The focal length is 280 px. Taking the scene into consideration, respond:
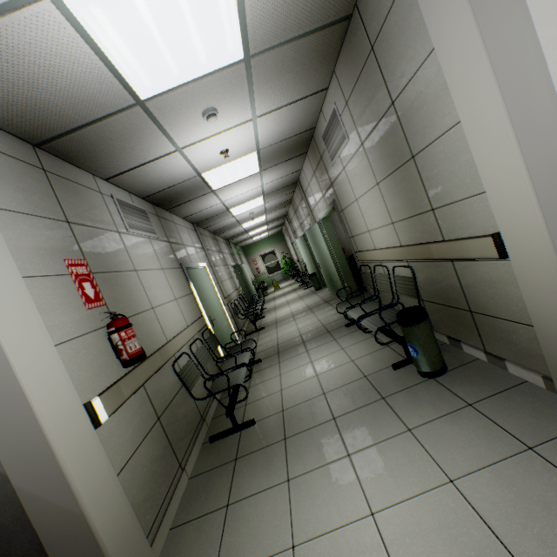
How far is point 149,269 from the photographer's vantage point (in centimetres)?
366

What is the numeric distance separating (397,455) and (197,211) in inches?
230

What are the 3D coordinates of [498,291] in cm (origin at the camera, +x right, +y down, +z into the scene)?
(164, 10, 208)

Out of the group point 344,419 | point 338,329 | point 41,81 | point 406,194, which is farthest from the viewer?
point 338,329

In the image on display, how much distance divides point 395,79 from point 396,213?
1.27 metres

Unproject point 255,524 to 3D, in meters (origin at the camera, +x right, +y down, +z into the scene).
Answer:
(-0.16, 1.65, 1.87)

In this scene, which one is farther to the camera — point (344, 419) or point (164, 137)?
point (164, 137)

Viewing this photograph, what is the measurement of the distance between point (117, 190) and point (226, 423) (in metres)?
3.30

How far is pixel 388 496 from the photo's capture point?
1691 mm

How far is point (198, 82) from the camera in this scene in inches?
96.7

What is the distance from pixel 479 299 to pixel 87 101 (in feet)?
11.6

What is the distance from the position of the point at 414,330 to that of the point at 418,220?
1.06 meters

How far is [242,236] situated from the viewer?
13.5m

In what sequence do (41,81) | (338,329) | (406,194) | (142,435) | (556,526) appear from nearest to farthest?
1. (556,526)
2. (41,81)
3. (142,435)
4. (406,194)
5. (338,329)

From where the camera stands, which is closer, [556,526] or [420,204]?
[556,526]

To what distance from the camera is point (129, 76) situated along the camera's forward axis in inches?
82.9

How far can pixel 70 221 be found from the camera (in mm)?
2484

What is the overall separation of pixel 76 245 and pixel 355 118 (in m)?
3.10

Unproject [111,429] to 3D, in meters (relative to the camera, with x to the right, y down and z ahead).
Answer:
(-1.20, 1.09, 2.00)

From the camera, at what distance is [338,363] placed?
3.71 m

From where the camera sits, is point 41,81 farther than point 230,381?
No

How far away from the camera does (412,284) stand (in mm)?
3109

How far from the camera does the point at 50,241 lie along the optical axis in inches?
84.8
